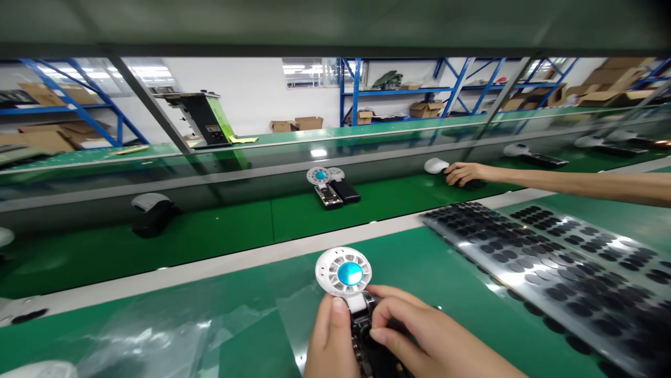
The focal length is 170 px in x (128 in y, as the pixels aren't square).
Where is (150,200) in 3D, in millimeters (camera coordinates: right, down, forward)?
(-441, 38, 367)

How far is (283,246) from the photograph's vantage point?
0.298 m

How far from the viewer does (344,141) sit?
3.431m

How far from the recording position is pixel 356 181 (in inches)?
20.18

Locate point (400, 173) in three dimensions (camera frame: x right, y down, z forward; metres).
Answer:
(0.217, -0.070, 0.574)

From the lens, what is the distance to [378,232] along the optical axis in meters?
0.330

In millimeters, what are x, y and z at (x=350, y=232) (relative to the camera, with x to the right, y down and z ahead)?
(29, 115, 335)

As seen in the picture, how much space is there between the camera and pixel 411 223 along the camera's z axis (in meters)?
0.351

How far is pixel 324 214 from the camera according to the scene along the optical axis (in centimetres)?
38.6

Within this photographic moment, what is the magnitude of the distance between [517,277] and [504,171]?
0.318m

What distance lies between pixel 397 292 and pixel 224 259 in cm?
27.6

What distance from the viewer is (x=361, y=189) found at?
0.467m

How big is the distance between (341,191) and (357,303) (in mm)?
286

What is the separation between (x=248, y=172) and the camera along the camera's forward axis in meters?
0.947

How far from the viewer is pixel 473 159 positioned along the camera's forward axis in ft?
4.783
